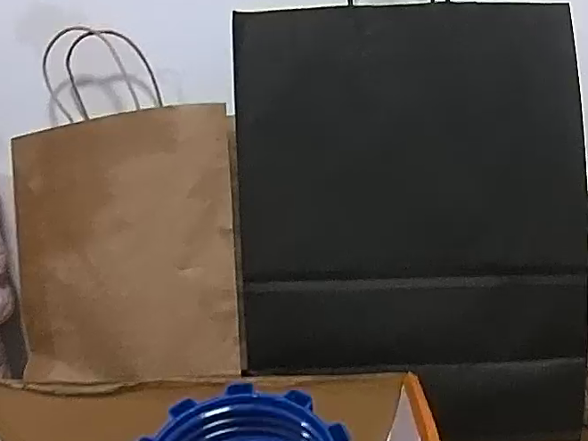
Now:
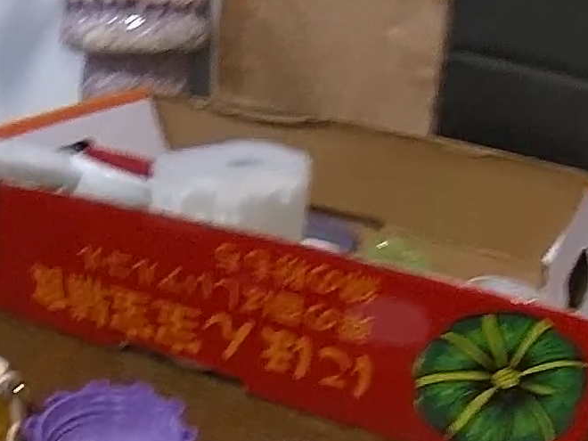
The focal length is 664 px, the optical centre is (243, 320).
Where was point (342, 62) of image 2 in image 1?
[145, 312]
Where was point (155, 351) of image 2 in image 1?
out of view
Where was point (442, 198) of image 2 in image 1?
hidden
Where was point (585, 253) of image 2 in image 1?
out of view
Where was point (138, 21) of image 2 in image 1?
out of view
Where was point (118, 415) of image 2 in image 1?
out of view
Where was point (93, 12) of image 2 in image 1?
out of view
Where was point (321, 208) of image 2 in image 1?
out of view
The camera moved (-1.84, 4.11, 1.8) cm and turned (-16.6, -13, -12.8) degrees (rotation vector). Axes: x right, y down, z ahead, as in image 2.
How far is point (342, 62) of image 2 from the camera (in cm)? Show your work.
Same point in image 1: (145, 312)
Lens distortion: too large to triangulate
Estimated depth ≈ 48.4 cm
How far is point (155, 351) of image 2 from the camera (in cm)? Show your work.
Same point in image 1: out of view, so can't triangulate
Estimated depth ≈ 27.5 cm
